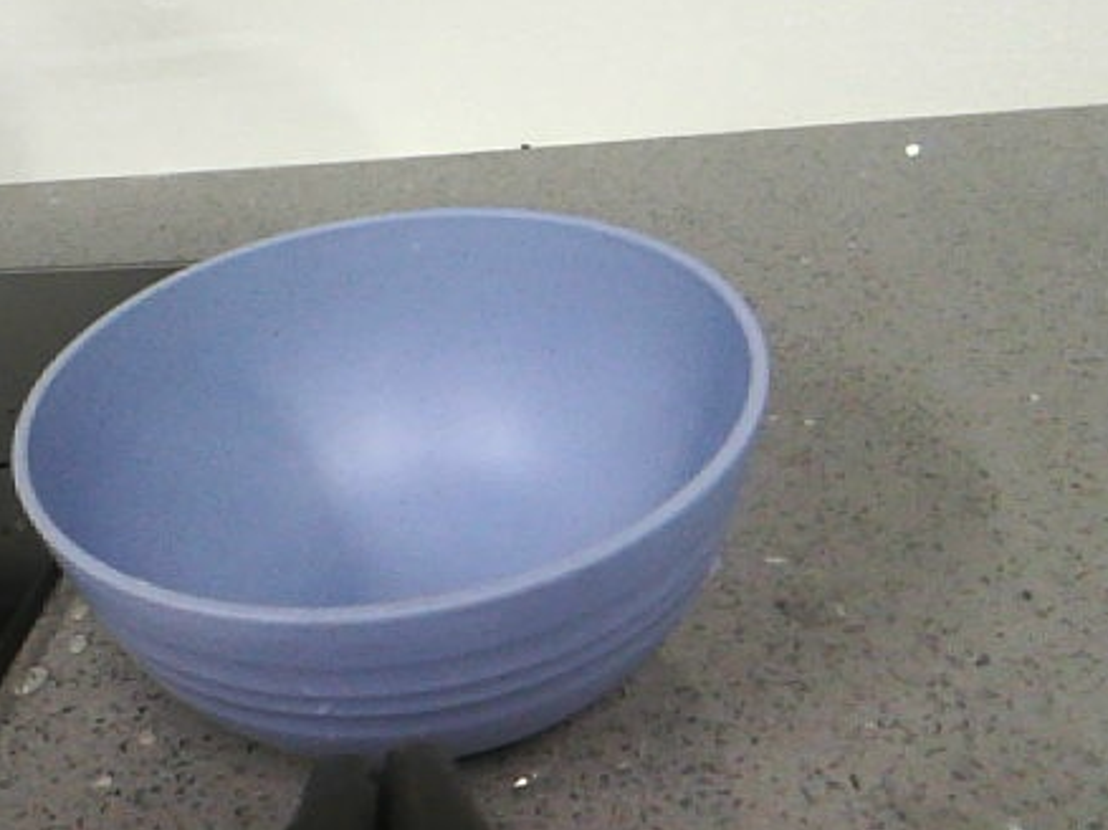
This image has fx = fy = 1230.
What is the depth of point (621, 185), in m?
0.476
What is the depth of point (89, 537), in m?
0.246
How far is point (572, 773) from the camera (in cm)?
25.4
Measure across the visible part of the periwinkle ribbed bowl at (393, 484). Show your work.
Actual size ≈ 12.9 cm
Opposite edges: (13, 483), (739, 483)
Size in pixels = 739 - 13 = 726 px
